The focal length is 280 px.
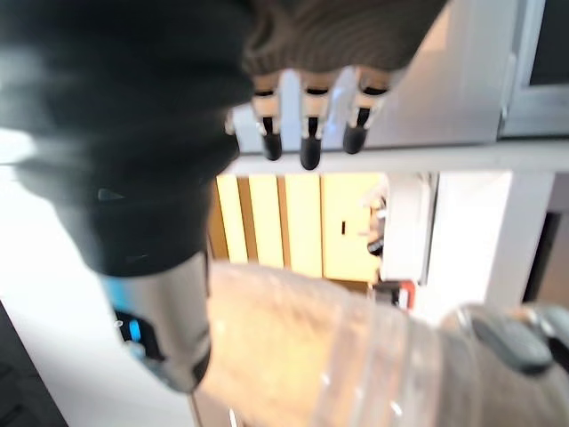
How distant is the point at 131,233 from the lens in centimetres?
6.3

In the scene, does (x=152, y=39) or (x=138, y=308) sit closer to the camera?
(x=152, y=39)

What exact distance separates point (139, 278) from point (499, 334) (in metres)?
0.139

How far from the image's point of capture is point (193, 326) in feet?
0.278

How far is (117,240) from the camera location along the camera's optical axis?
0.209ft

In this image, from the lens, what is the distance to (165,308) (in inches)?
3.04

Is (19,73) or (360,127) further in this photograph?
(360,127)

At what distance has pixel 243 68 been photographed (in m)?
0.060

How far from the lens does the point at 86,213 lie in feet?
0.194

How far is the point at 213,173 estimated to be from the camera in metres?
0.066

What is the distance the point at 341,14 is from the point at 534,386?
0.140 metres

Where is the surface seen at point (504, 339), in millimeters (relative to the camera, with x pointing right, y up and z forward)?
(95, -46, 115)

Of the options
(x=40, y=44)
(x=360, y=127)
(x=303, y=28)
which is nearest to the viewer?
(x=40, y=44)

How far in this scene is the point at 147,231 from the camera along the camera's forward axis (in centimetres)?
6.4

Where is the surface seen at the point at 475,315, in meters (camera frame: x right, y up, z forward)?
(0.093, -0.040, 0.129)

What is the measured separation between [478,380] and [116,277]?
13.2cm

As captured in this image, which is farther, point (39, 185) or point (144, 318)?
point (144, 318)

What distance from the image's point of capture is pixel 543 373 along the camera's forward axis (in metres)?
0.103

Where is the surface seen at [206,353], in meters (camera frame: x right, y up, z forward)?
(-0.022, -0.042, 0.094)

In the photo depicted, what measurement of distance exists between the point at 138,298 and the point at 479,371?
4.96 inches

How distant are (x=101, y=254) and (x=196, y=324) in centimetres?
3.5

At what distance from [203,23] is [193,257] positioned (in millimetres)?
51

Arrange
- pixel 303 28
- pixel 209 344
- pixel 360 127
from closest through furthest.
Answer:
pixel 303 28 < pixel 209 344 < pixel 360 127
